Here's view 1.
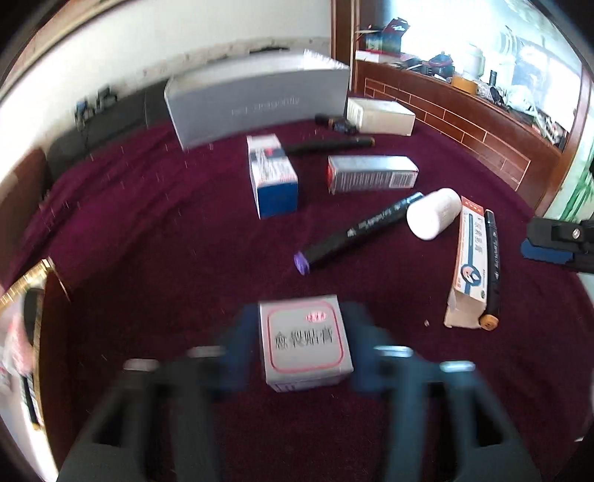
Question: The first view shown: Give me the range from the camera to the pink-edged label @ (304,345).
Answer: 8 cm.

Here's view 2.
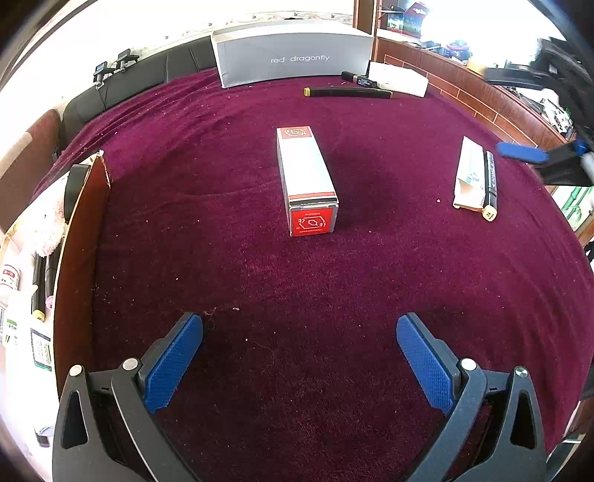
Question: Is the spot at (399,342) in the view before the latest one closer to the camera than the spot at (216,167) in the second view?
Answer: Yes.

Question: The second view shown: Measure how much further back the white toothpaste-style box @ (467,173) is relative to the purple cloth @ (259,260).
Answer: 2 cm.

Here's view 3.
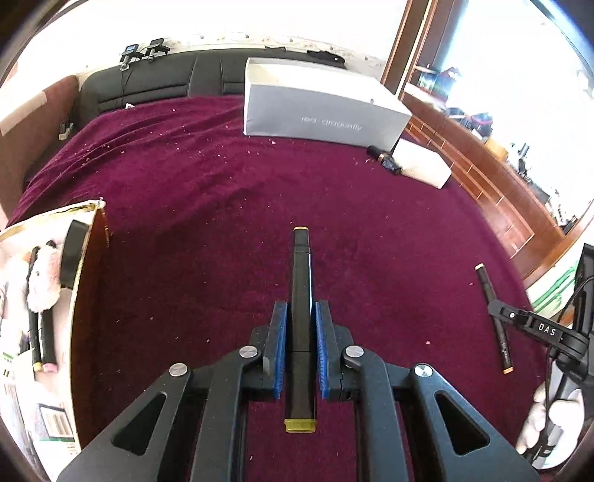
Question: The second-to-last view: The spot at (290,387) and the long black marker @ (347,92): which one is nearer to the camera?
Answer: The spot at (290,387).

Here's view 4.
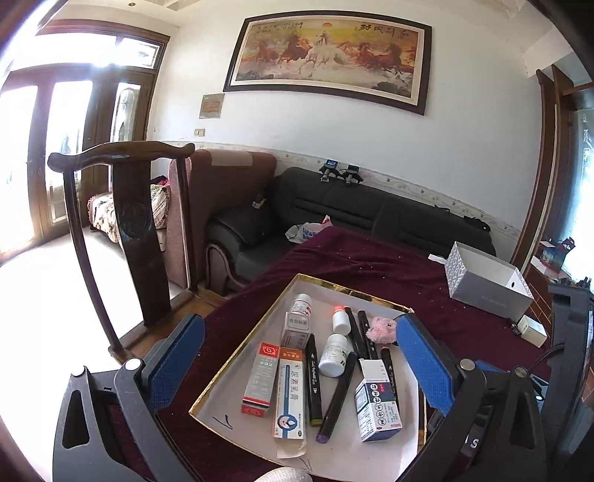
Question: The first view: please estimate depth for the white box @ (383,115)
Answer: 29 cm.

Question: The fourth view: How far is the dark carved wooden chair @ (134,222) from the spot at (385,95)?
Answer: 180 cm.

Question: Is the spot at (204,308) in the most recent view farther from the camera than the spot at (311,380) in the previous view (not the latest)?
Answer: Yes.

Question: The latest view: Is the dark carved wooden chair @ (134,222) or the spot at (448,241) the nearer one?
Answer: The dark carved wooden chair @ (134,222).

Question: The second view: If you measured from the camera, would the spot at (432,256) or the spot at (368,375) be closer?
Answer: The spot at (368,375).

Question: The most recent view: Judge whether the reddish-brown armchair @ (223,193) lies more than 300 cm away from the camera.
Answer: No.

